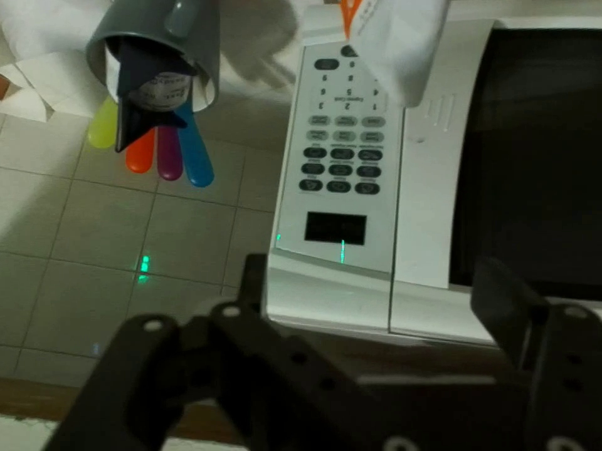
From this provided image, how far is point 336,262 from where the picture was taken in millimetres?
288

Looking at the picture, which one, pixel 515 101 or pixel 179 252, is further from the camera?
pixel 179 252

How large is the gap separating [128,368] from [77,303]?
539mm

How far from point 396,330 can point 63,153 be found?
0.54 meters

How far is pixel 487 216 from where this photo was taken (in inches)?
11.31

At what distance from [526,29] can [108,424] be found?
1.180 feet

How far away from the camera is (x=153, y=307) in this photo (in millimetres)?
582

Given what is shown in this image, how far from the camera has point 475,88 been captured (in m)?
0.32

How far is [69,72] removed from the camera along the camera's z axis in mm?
540

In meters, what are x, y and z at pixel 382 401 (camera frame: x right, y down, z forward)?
(0.014, 0.031, 0.081)

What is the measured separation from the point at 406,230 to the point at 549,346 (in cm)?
18.8

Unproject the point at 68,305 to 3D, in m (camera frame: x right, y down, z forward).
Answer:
(-0.293, 0.101, 0.567)

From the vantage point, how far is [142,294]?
0.58m

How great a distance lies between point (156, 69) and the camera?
29.8cm

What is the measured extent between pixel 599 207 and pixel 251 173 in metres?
0.45

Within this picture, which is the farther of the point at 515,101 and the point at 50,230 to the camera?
the point at 50,230

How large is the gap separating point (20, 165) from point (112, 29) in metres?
0.41

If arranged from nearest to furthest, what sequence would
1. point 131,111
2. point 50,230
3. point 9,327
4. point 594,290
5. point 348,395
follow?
1. point 348,395
2. point 594,290
3. point 131,111
4. point 9,327
5. point 50,230

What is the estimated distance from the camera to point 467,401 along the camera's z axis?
91mm

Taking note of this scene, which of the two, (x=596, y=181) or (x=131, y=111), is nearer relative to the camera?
(x=596, y=181)

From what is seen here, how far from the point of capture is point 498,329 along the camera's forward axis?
5.83 inches

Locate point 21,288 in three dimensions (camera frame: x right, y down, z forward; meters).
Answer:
(-0.351, 0.079, 0.564)

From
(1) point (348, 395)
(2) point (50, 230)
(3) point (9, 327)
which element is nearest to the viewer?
(1) point (348, 395)
